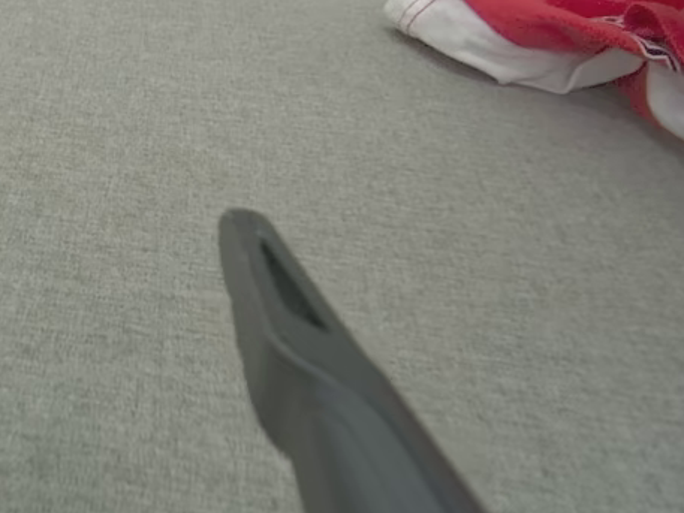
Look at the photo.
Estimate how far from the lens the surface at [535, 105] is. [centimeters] About 32.3 cm from the camera.
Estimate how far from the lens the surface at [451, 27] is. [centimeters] About 32.8 cm from the camera.
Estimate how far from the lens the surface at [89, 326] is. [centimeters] About 18.2 cm from the camera.
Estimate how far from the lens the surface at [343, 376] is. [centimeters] About 8.0 cm from the camera.
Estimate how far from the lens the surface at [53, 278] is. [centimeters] About 18.8 cm from the camera.
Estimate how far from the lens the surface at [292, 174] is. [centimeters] About 24.7 cm from the camera.
